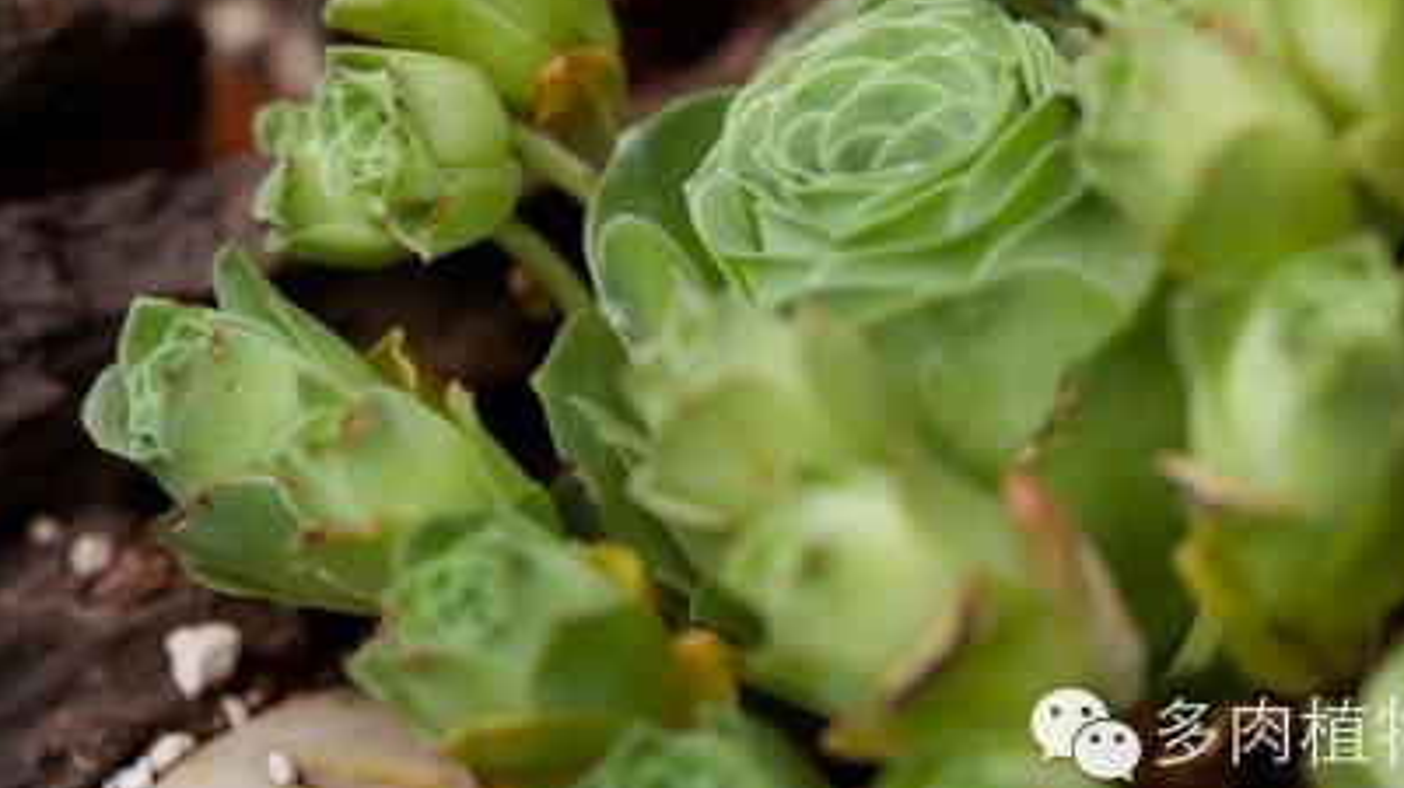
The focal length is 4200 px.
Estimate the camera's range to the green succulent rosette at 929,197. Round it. 15 inches.
